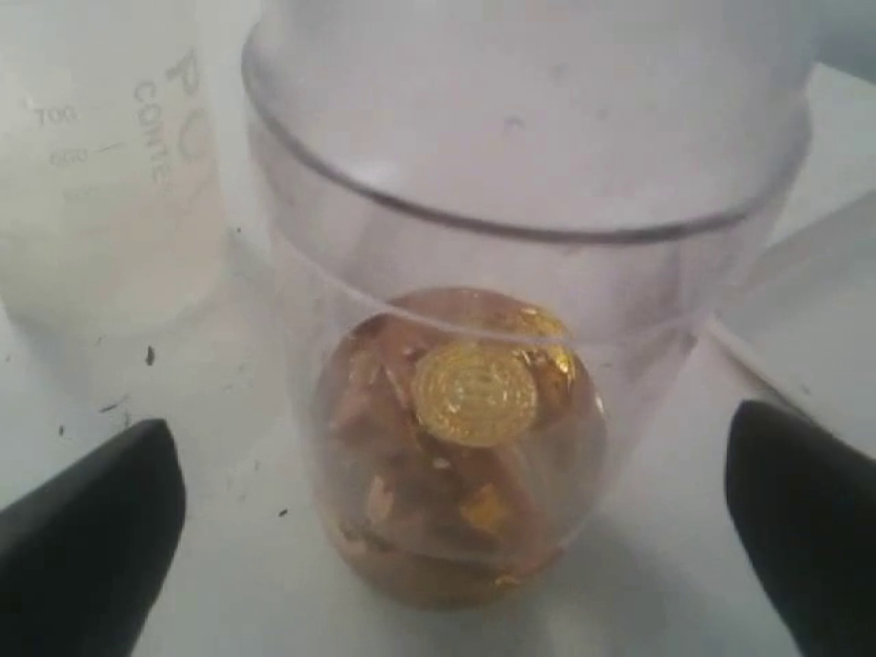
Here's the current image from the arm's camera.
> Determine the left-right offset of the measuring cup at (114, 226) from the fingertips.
10.9 centimeters left
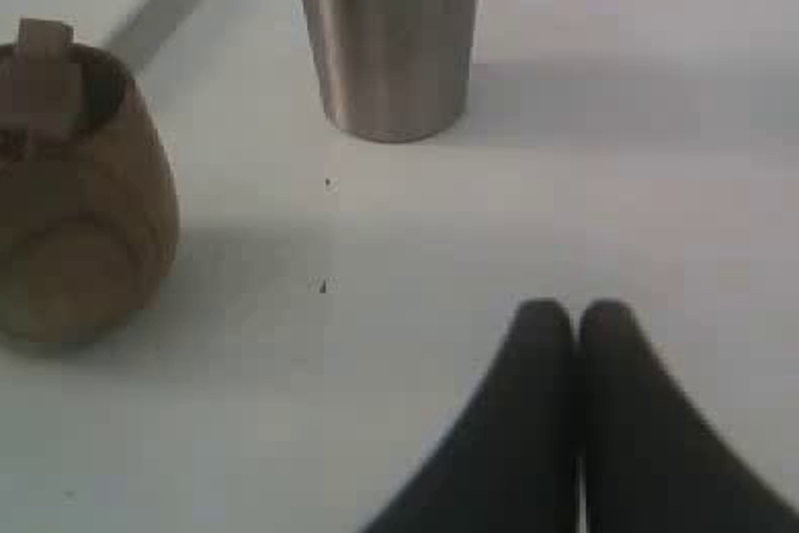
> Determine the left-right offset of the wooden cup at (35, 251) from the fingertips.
14.5 centimeters left
